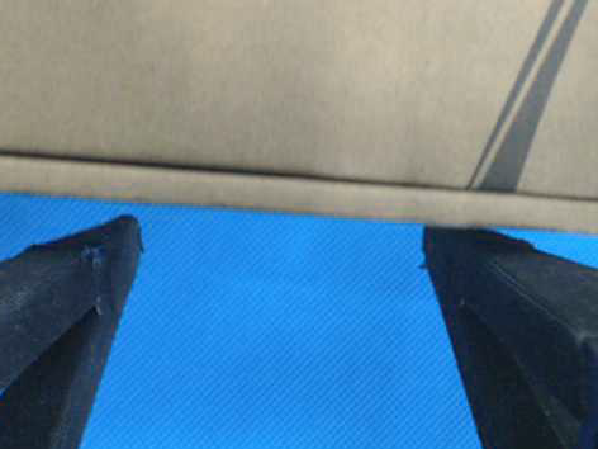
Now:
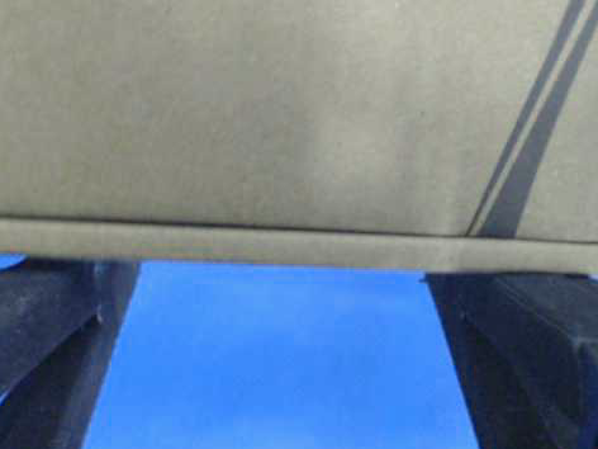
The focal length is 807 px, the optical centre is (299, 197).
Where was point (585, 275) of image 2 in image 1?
moved
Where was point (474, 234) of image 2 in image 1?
moved
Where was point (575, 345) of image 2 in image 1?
on the gripper
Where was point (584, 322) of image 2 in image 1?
on the gripper
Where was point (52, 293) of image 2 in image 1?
on the gripper
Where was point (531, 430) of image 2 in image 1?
on the gripper
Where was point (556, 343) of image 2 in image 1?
on the gripper
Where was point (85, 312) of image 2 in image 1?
on the gripper
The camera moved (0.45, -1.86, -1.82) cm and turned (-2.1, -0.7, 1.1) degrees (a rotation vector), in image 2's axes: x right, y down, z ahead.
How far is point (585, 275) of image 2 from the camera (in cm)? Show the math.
In image 1: it moved, so can't triangulate
Depth by eye ≈ 11.8 cm
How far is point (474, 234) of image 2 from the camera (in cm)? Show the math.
In image 1: it moved, so can't triangulate
Depth by eye ≈ 11.7 cm
